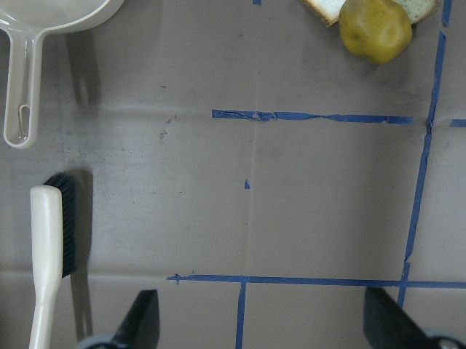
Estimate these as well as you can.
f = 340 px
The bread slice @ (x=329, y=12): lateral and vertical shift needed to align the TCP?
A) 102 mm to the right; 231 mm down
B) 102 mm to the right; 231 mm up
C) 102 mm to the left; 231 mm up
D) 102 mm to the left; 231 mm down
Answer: B) 102 mm to the right; 231 mm up
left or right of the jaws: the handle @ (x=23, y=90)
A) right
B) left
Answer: B) left
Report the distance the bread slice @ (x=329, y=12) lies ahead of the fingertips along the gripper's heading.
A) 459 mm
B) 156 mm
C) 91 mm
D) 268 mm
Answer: D) 268 mm
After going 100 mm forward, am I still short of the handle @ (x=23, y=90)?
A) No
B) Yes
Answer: B) Yes
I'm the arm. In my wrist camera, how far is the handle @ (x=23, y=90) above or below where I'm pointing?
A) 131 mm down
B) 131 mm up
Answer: B) 131 mm up
